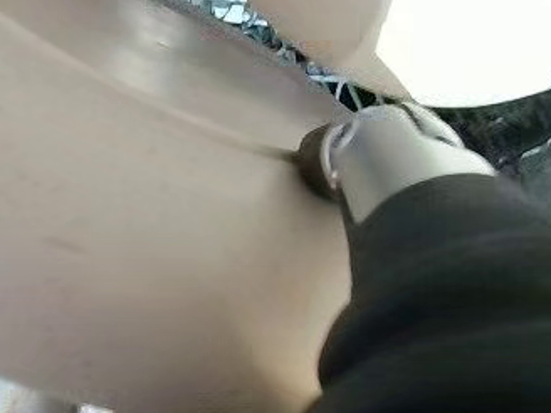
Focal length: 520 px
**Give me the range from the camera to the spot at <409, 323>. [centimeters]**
It's roughly 5.6 cm from the lens.

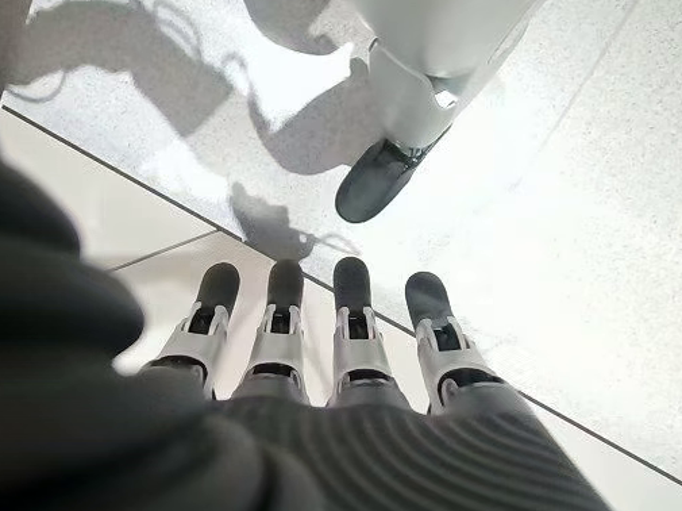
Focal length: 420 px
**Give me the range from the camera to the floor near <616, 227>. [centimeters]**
It's roughly 56.5 cm from the lens.

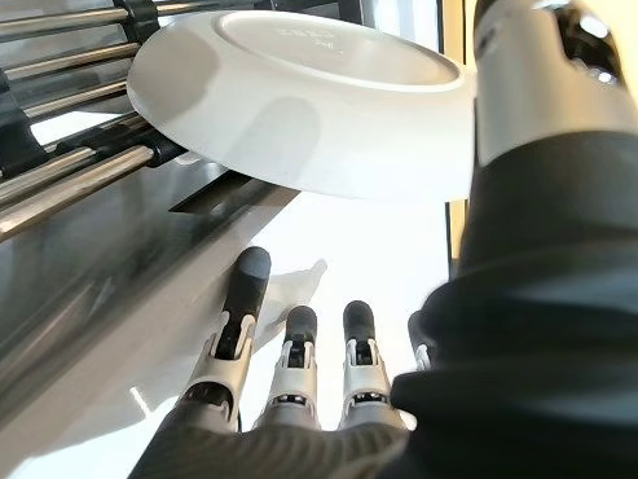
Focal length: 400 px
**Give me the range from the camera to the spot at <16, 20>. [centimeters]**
It's roughly 15.7 cm from the lens.

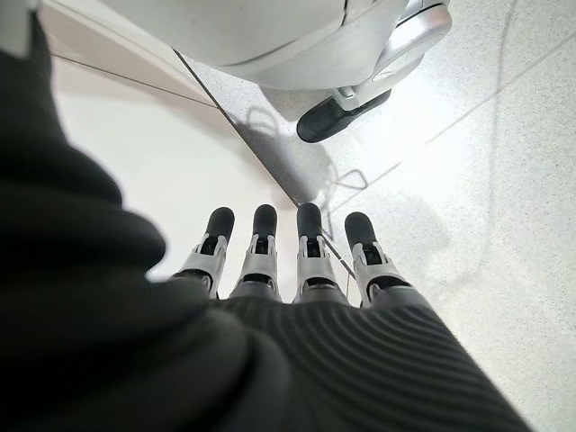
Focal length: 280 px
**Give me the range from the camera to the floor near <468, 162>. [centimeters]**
It's roughly 51.1 cm from the lens.

